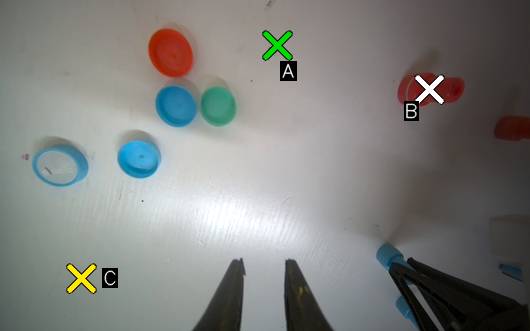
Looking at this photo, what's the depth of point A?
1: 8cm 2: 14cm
2: 14cm
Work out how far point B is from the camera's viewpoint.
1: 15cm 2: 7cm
1: 15cm
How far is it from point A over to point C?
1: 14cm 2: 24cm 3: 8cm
2: 24cm
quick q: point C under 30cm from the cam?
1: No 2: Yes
2: Yes
